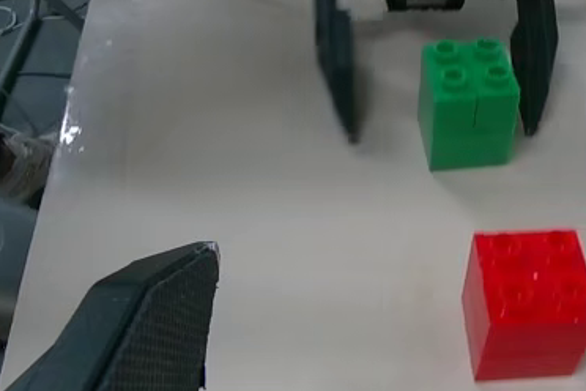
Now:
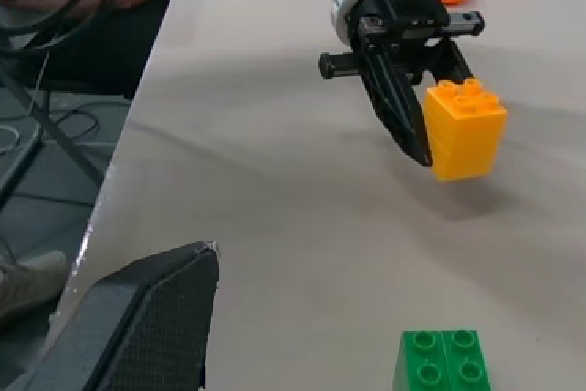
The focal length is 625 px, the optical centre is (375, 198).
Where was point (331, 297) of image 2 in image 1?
hidden
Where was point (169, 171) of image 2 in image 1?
out of view
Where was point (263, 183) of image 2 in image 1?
out of view
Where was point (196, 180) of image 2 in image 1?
out of view
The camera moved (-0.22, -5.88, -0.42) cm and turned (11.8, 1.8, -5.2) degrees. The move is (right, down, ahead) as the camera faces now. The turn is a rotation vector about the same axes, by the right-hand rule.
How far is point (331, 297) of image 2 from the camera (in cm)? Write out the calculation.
Same point in image 1: hidden, so can't triangulate
Depth ~ 30.1 cm
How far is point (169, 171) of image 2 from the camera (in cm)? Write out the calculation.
Same point in image 1: out of view, so can't triangulate
Depth ~ 36.7 cm
